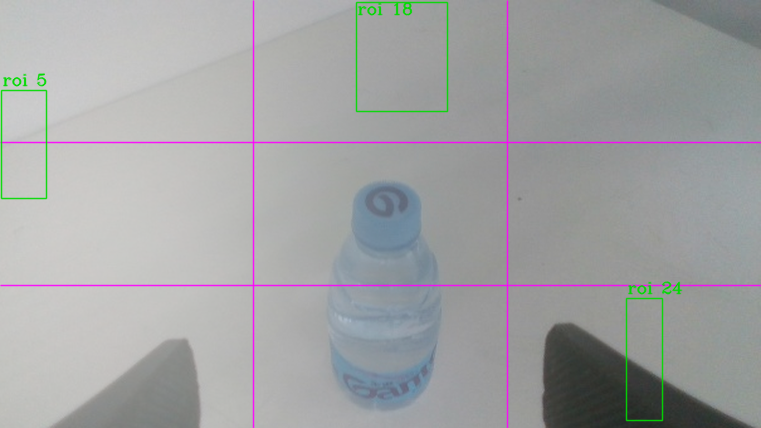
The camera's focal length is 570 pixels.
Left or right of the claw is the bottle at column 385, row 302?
right

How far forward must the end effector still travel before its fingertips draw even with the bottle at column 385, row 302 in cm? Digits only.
15.8

